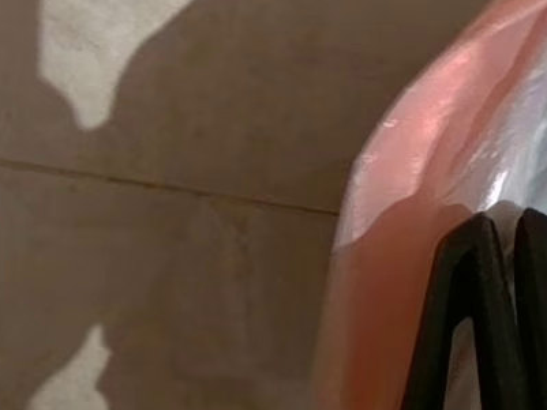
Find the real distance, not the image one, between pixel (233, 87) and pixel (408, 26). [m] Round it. Around 0.07 m.
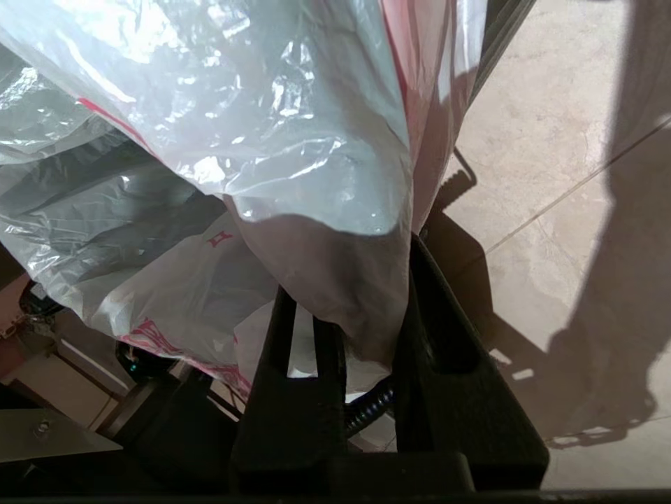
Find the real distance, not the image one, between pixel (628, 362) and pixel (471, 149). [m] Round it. Around 0.31 m.
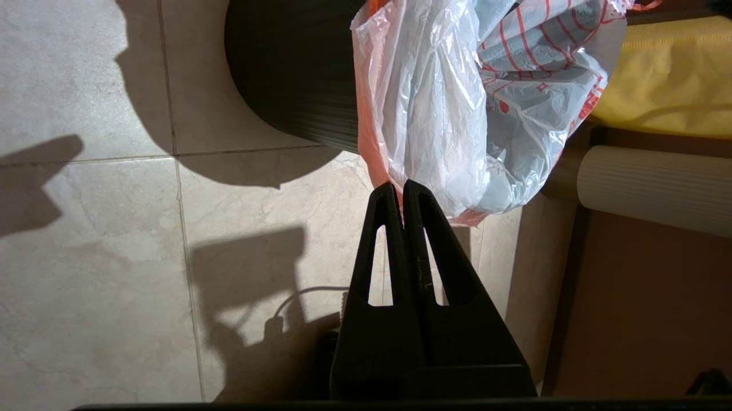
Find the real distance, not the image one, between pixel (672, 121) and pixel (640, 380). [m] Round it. Around 0.76 m.
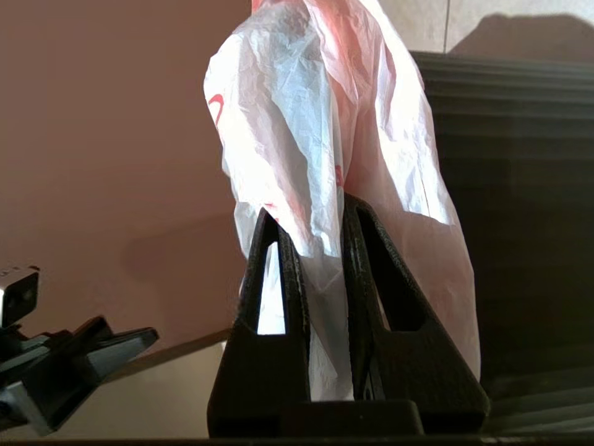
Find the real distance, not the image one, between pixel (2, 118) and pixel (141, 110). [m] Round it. Around 0.17 m.
